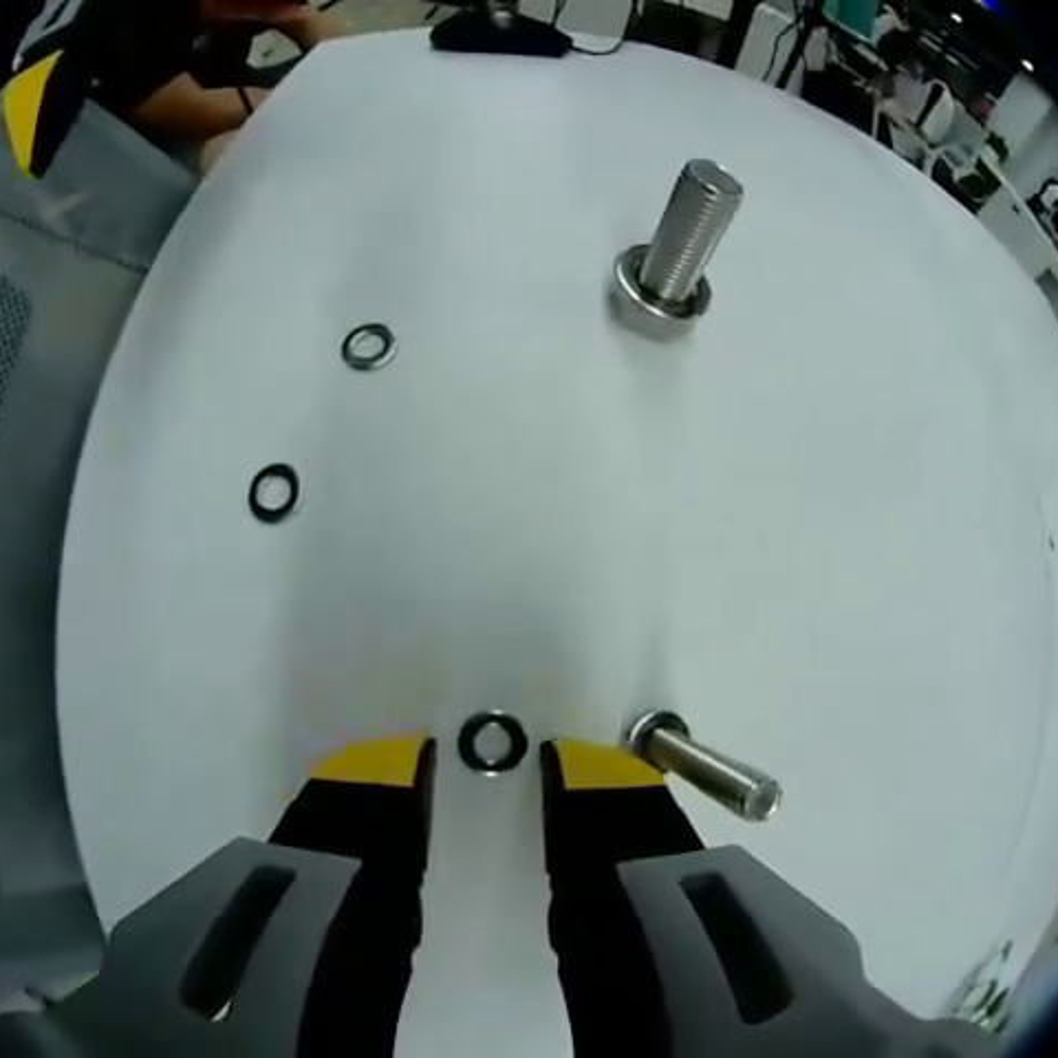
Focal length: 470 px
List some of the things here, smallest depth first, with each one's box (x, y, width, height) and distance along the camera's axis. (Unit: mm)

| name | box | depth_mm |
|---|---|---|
| silver metal bolt | [624, 710, 158, 112] | 110 |
| silver metal bolt | [611, 159, 132, 183] | 129 |

